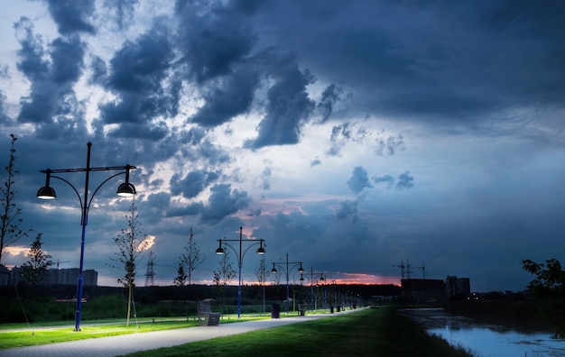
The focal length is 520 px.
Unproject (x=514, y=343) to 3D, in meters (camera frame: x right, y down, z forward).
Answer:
(18.49, 13.23, 41.22)

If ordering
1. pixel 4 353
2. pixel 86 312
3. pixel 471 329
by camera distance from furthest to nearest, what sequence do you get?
pixel 471 329, pixel 86 312, pixel 4 353

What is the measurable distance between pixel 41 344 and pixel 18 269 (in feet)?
148

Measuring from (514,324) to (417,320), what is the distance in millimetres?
12971

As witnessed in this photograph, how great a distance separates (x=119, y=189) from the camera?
72.6 feet

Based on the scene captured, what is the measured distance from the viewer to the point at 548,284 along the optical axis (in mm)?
11391

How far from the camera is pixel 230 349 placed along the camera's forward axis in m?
16.5

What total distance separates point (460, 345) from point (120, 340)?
929 inches

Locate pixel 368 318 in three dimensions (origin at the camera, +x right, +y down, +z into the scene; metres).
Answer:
(8.31, 13.53, 49.75)

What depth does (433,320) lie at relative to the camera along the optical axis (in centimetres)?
7725

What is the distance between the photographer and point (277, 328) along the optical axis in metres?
28.4

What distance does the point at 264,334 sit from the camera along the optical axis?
77.7 ft

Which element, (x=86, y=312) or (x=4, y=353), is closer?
(x=4, y=353)

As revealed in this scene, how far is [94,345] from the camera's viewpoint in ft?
57.0

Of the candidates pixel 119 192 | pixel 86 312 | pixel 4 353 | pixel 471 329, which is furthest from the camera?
pixel 471 329

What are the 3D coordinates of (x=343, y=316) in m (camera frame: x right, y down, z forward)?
(6.31, 14.34, 53.41)

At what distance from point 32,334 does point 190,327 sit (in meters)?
10.5

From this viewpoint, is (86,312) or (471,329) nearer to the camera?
(86,312)

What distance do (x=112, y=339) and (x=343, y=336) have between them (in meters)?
10.0

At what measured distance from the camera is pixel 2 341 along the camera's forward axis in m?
18.2

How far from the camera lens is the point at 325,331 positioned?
2669 cm

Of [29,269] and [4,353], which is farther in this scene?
[29,269]

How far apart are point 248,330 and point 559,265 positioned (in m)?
18.4
